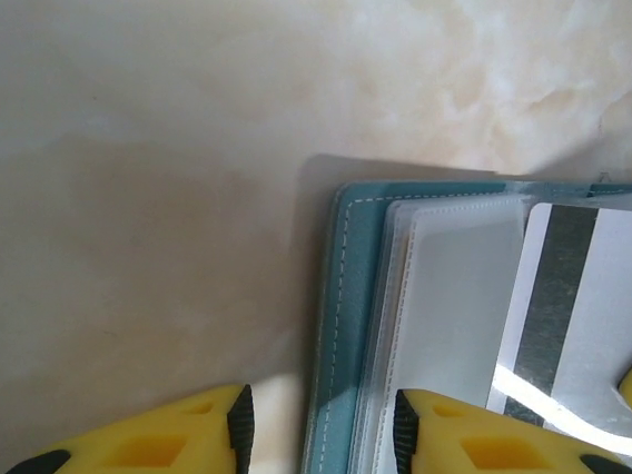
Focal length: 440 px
Pixel (594, 357) is further than pixel (258, 345) by how much? 3.7 centimetres.
does pixel (292, 184) sit further than 4 centimetres away from the lens
Yes or no? Yes.
For this image, determine the depth of pixel (285, 6). 7.6 centimetres.
Need the farther of pixel (243, 42) and pixel (514, 266) from the camera. Pixel (514, 266).
Depth estimate for pixel (200, 15), please. 6.9 centimetres.
